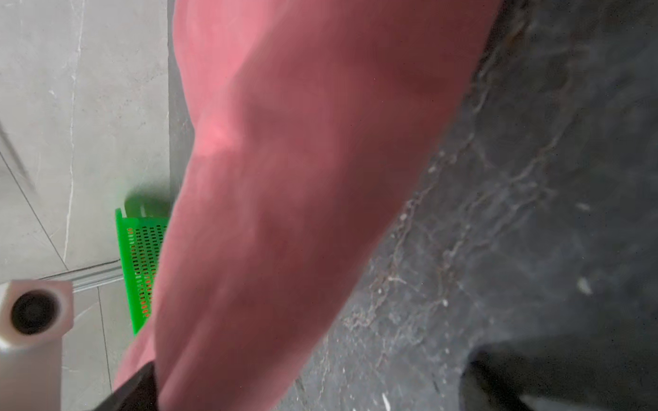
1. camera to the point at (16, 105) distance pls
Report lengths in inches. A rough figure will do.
15
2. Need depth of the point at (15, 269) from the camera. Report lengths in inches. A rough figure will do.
25
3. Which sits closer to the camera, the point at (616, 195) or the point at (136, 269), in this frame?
point at (616, 195)
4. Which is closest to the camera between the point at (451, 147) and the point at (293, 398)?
point at (451, 147)
